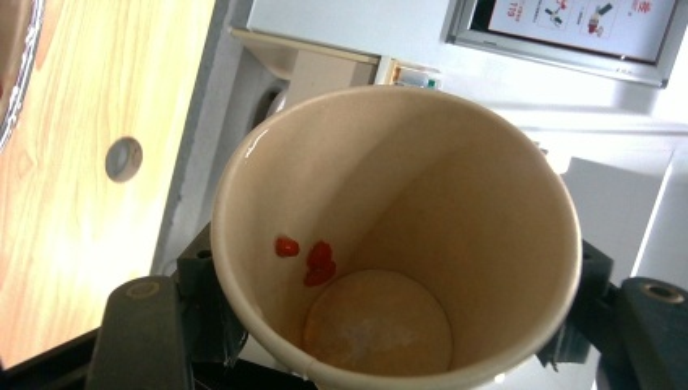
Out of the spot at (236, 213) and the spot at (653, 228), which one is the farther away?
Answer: spot at (653, 228)
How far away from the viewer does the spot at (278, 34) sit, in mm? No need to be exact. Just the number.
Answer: 1492
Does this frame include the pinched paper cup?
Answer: Yes
